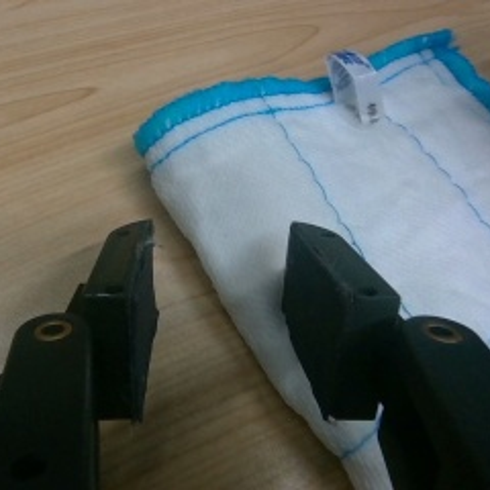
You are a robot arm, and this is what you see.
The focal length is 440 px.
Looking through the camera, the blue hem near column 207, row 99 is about 4 inches away.
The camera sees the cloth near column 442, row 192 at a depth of 5 inches.
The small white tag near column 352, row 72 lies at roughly 5 inches from the camera.
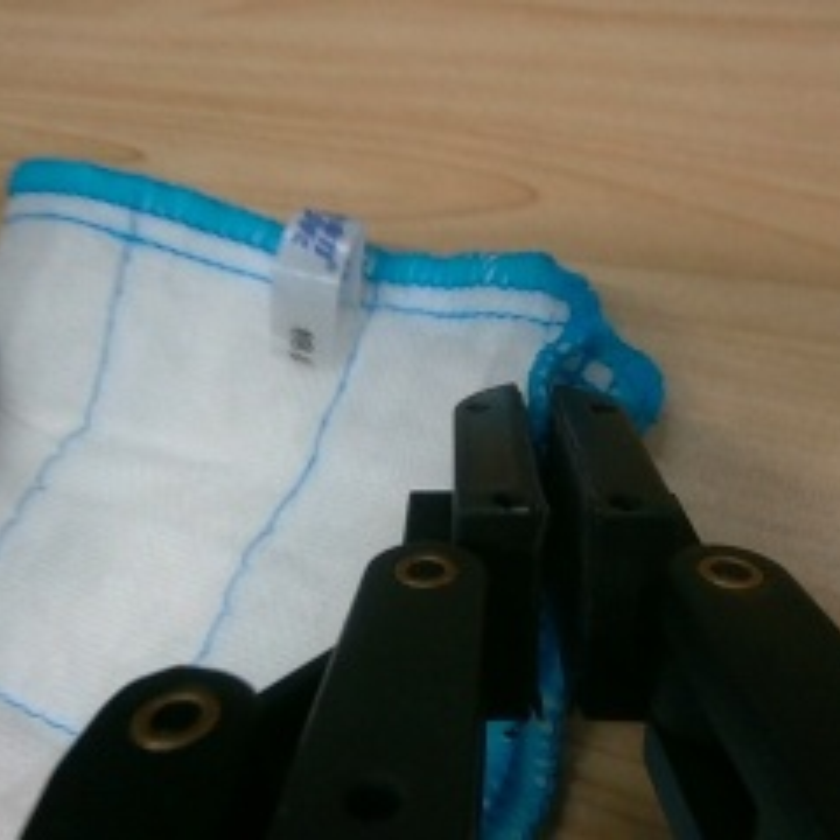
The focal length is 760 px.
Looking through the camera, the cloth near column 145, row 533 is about 5 inches away.
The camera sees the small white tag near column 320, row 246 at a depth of 4 inches.
